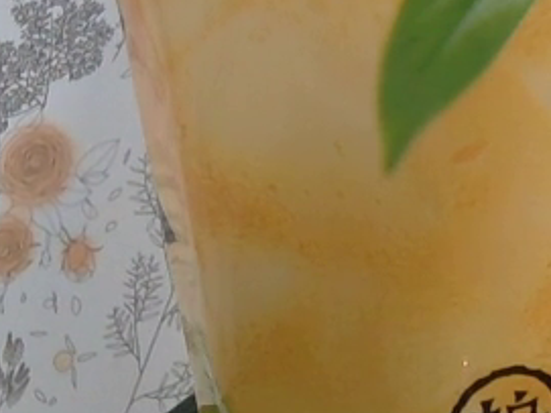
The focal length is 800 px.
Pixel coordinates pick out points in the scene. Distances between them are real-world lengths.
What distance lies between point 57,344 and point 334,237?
1.125ft

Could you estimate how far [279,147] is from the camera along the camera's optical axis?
0.210 ft

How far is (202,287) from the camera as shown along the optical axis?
0.08 meters

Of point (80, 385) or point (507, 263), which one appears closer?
point (507, 263)

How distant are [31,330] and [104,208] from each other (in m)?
0.07

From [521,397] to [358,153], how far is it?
2.6 cm

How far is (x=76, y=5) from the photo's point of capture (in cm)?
43.1

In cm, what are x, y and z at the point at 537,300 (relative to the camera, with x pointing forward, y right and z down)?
(6.2, 2.1, 0.8)

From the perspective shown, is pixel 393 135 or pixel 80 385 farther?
pixel 80 385

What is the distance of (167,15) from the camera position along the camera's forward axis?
6.8 centimetres

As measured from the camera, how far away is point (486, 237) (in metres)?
0.06

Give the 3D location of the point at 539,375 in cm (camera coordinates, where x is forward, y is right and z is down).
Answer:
(6.5, 2.3, 1.4)

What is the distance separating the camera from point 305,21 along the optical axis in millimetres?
60

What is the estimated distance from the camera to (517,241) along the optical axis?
2.38 inches

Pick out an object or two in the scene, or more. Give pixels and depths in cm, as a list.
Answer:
- amber bottle (425, 255): 6.2 cm

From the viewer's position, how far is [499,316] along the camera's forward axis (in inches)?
2.46
